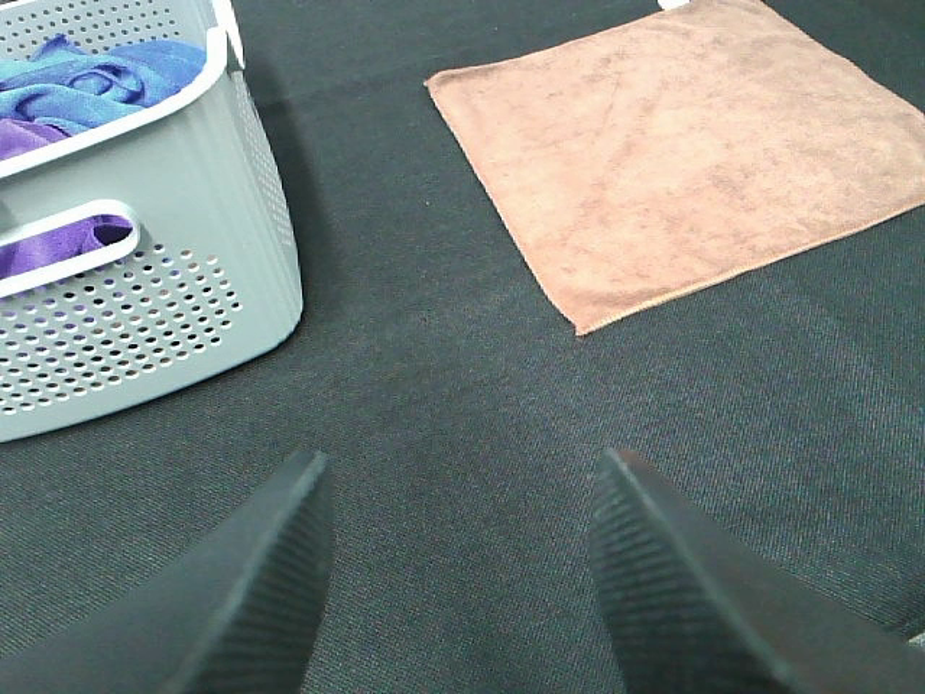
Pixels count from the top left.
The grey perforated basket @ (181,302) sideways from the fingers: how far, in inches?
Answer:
Roughly 6 in to the left.
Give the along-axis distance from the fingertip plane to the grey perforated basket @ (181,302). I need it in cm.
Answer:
Approx. 27 cm.
